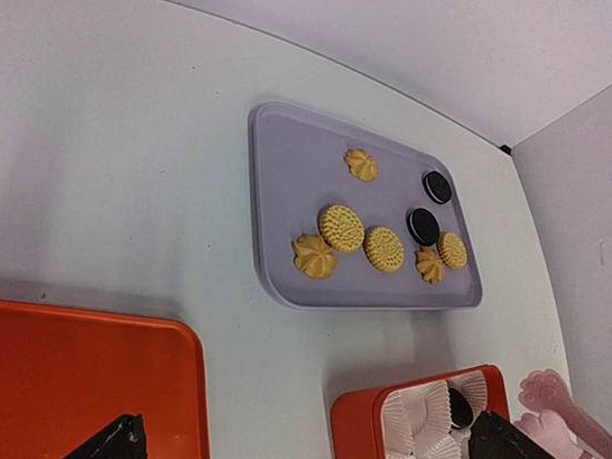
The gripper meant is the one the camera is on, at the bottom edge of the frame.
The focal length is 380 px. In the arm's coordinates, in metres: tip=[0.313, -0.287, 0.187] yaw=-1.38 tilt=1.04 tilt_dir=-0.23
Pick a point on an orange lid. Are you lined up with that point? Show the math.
Orange lid: at (72, 387)
Going straight down, the gripper lands at: (160, 423)
Error right in the picture: about -0.062 m
Error up in the picture: about 0.015 m
Picture right, in the arm's axes = (cos(yaw), sin(yaw)) = (cos(-1.38), sin(-1.38)) = (0.190, -0.982)
Picture up, in the arm's axes = (-sin(yaw), cos(yaw)) = (0.982, 0.190)
Move = error right * picture right + error up * picture up = -0.062 * (0.190, -0.982) + 0.015 * (0.982, 0.190) = (0.003, 0.064) m
Target = tip + move = (0.313, -0.287) + (0.003, 0.064) = (0.316, -0.223) m
Length of the move = sqrt(0.003^2 + 0.064^2) = 0.064 m
Lined up (within 0.02 m)? 0.064 >= 0.02, so no
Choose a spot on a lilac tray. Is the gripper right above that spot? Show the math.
Lilac tray: at (286, 173)
Going straight down, the gripper lands at: (160, 423)
Error right in the picture: about 0.088 m
Error up in the picture: about 0.234 m
Picture right, in the arm's axes = (cos(yaw), sin(yaw)) = (cos(-1.38), sin(-1.38)) = (0.190, -0.982)
Picture up, in the arm's axes = (-sin(yaw), cos(yaw)) = (0.982, 0.190)
Move = error right * picture right + error up * picture up = 0.088 * (0.190, -0.982) + 0.234 * (0.982, 0.190) = (0.247, -0.042) m
Target = tip + move = (0.313, -0.287) + (0.247, -0.042) = (0.560, -0.329) m
Length of the move = sqrt(0.247^2 + (-0.042)^2) = 0.251 m
Lined up (within 0.02 m)? 0.251 >= 0.02, so no
